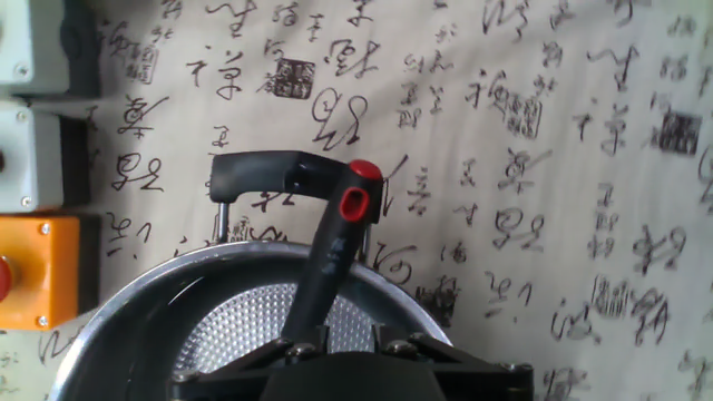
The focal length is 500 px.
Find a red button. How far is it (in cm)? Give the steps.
Location: (354, 199)
Endpoints: (346, 220), (362, 189)
Size in pixels = √((362 − 346)² + (220 − 189)²) = 35 px
Physical size ≈ 1.8 cm
Distance = focal length × physical size ÷ size in pixels = 500 × 1.8 ÷ 35 = 25.7 cm
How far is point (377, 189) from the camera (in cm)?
26.5
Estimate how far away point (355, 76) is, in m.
0.400
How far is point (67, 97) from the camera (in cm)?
38.8
